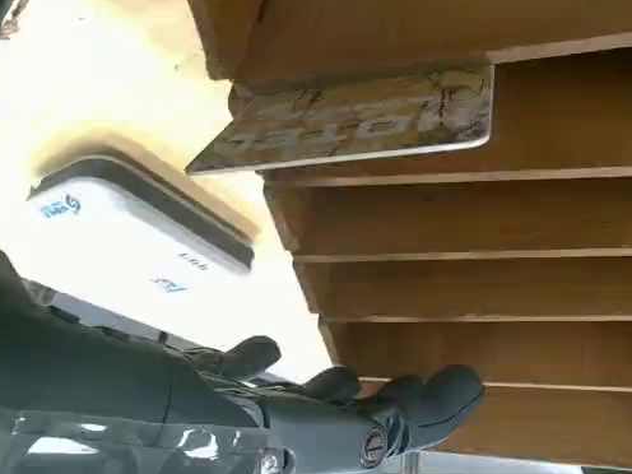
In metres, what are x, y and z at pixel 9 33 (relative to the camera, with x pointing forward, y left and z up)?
(0.245, 0.132, 0.088)

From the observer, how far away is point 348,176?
125 mm

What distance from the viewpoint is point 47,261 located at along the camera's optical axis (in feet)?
1.505

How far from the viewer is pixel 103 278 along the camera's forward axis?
1.558 ft

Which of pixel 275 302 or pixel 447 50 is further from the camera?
pixel 275 302

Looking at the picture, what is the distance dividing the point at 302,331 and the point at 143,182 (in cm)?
26.5

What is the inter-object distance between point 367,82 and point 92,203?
0.243 metres

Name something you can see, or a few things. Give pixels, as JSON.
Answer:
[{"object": "card", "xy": [354, 126]}]

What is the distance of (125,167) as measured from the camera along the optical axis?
0.313m

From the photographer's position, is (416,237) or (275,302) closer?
(416,237)

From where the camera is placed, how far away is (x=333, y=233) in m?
0.148

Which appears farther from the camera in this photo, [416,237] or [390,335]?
[390,335]

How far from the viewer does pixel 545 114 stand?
0.392 feet

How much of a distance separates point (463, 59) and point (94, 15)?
18.3 cm

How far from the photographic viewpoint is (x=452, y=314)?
0.152m

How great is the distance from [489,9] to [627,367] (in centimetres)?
11.6

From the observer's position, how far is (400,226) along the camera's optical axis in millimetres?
144

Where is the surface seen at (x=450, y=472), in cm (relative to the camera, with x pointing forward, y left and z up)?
(553.9, -138.8, -242.4)
